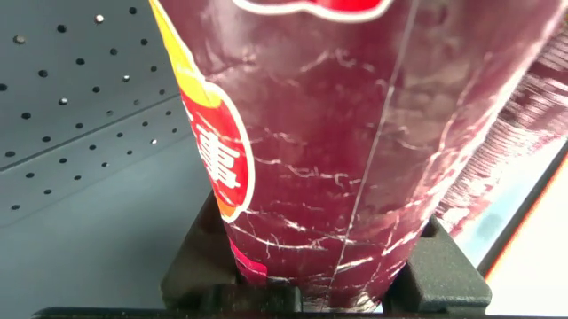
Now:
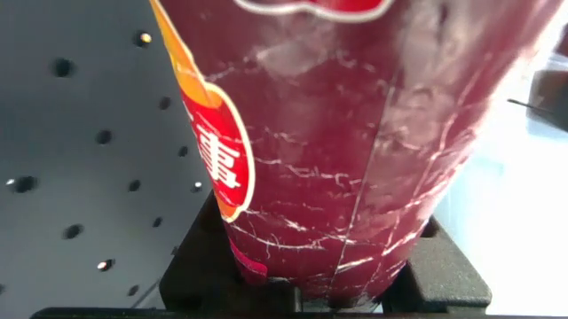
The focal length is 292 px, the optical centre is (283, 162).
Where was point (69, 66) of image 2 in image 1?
out of view
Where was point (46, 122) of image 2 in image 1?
out of view
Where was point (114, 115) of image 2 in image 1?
out of view
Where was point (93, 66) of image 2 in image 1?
out of view
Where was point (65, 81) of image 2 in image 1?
out of view
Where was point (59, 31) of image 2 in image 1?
out of view
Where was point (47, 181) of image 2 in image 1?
out of view
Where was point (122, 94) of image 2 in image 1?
out of view
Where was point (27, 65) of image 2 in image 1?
out of view
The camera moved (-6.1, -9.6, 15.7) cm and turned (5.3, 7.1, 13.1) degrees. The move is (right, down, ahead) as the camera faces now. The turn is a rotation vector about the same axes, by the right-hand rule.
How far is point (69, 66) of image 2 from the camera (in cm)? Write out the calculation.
Match in image 1: out of view, so can't triangulate
Estimated depth ≈ 7.4 cm
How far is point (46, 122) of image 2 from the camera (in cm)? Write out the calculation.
Match in image 1: out of view, so can't triangulate
Estimated depth ≈ 7.5 cm
